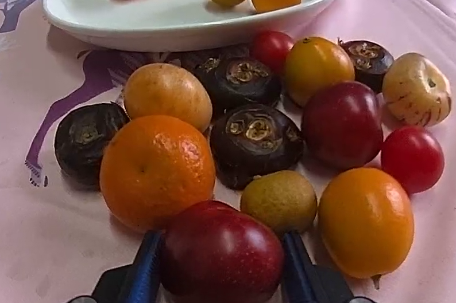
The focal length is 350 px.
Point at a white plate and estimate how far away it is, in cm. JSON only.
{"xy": [97, 7], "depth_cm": 27.6}
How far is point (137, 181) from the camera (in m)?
0.120
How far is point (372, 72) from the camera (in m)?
0.180
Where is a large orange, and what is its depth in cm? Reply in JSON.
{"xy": [157, 170], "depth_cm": 12.1}
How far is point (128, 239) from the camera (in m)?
0.139
